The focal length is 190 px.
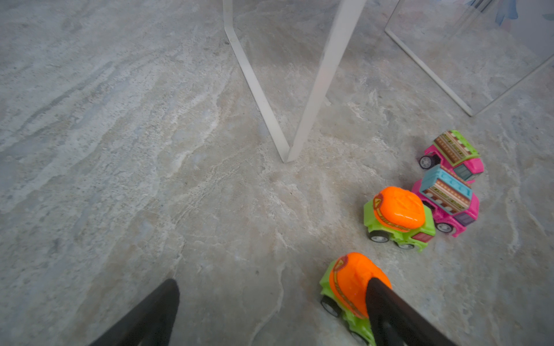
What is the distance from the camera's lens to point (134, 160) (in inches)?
5.90

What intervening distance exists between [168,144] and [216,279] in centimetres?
10.7

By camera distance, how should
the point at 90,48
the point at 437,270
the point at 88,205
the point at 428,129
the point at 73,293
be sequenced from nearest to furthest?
the point at 73,293
the point at 88,205
the point at 437,270
the point at 90,48
the point at 428,129

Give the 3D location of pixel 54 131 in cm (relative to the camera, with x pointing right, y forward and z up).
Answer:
(-16.8, 14.9, 3.2)

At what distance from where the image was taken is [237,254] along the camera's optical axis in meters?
0.132

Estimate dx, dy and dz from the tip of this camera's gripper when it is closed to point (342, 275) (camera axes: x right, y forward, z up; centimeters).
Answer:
(3.8, 1.1, 0.1)

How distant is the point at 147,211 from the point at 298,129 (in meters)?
0.117

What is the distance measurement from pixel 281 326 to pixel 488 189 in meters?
0.251

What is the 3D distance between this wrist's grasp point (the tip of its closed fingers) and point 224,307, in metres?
0.043

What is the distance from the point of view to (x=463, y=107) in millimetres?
272

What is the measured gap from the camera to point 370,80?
264 mm

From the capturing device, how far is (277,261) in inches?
5.28

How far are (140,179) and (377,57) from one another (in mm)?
346

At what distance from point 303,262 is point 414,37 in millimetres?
444

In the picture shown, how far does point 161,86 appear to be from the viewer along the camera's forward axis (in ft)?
0.625

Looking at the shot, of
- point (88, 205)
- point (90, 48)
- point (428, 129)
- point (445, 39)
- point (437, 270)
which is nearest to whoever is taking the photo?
point (88, 205)

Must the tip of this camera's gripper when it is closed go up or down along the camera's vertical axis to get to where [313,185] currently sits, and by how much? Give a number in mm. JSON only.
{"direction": "up", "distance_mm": 43}

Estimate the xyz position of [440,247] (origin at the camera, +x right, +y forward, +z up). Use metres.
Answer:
(0.140, 0.163, -0.056)

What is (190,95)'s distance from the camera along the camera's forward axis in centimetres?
19.1

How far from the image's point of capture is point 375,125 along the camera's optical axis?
222 mm

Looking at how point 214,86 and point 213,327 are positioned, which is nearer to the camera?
point 213,327

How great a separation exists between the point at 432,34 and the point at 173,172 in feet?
1.717

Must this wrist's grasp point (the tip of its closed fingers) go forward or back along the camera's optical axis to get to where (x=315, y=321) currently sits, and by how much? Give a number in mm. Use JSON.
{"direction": "forward", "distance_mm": 28}

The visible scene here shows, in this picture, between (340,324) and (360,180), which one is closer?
(340,324)

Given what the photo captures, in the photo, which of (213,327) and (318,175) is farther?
(318,175)

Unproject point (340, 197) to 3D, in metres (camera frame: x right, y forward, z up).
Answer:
(0.057, 0.168, -0.017)

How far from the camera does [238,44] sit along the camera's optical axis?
0.244m
